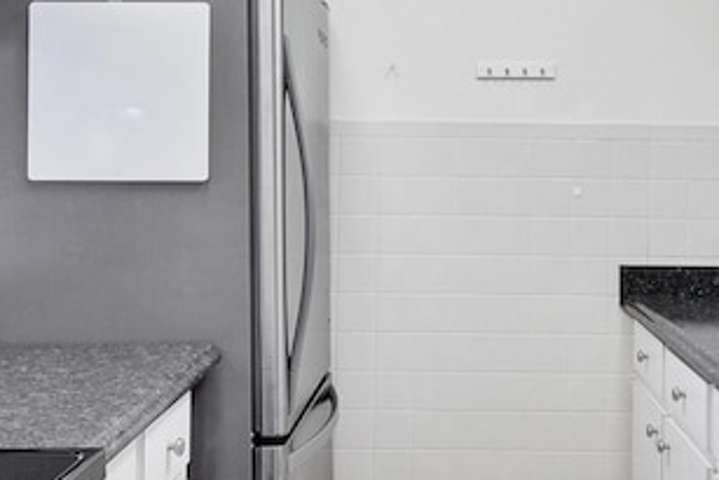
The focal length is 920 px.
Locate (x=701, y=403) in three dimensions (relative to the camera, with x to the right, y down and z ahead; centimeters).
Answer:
(76, 36, 200)

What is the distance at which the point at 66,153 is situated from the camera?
2.12 metres

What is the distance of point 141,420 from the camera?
5.32 ft

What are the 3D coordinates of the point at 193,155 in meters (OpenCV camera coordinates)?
(-0.37, -0.19, 2.11)

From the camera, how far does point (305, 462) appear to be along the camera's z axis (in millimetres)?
2344

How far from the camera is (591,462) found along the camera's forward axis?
9.48ft

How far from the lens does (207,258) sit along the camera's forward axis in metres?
2.14

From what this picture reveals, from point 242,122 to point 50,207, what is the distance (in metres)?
0.46

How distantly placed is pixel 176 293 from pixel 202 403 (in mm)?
251

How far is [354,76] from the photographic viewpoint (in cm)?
287

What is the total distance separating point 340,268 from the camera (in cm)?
291

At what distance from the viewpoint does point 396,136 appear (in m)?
2.86

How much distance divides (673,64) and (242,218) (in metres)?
1.51

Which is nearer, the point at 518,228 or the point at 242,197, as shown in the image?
the point at 242,197

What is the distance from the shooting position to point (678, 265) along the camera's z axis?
2802mm

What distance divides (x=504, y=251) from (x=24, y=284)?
138 cm

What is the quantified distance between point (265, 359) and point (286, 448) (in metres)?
0.21

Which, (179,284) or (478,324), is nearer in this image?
(179,284)

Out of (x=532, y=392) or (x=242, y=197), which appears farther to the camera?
(x=532, y=392)

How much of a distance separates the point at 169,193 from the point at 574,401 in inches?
57.6

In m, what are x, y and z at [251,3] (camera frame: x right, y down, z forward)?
(-0.24, -0.54, 2.09)
